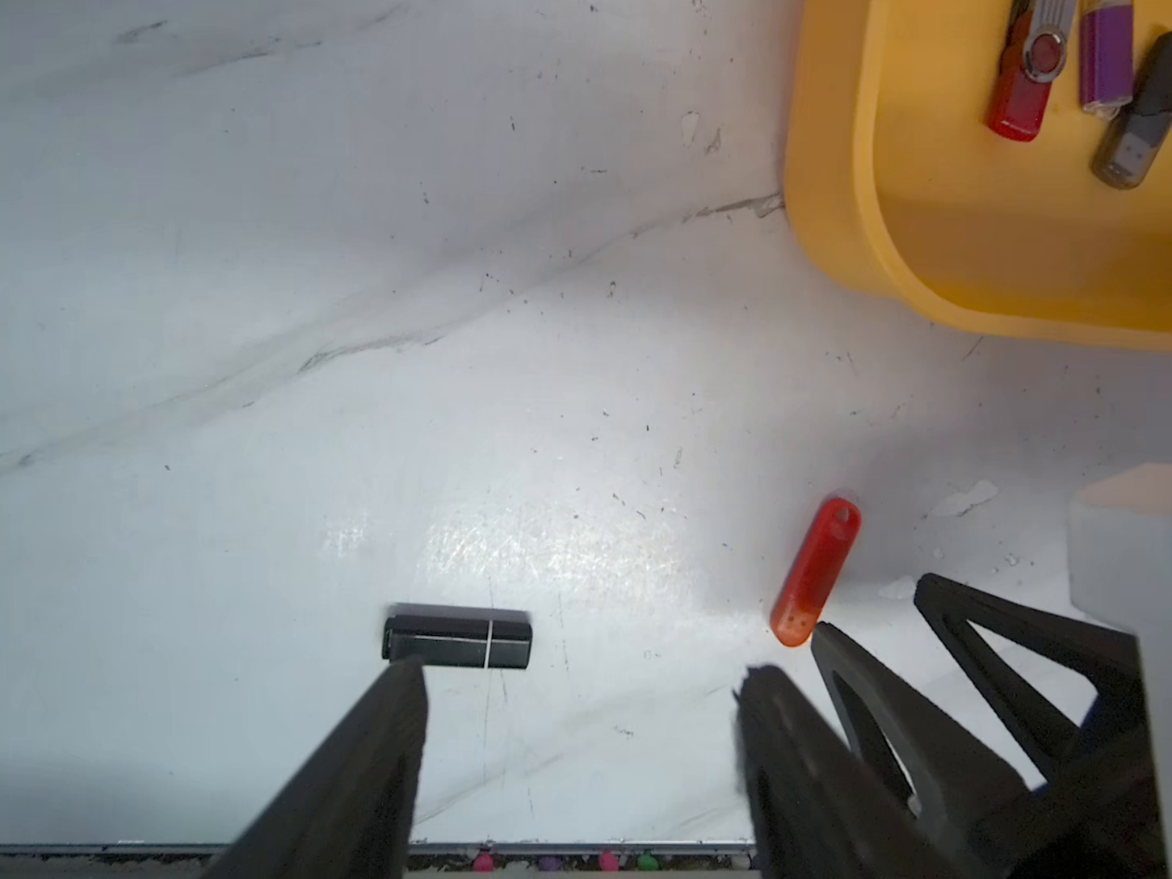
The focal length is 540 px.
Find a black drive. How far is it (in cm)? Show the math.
Location: (457, 638)
Endpoints: (384, 633), (530, 641)
Span in pixels = √((530 - 384)² + (641 - 633)²) = 146 px
Physical span ≈ 5.6 cm
Depth = focal length × physical span / span in pixels = 540 × 5.6 / 146 = 20.7 cm
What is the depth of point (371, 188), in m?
0.188
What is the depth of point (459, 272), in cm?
19.6
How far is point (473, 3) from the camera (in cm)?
18.3
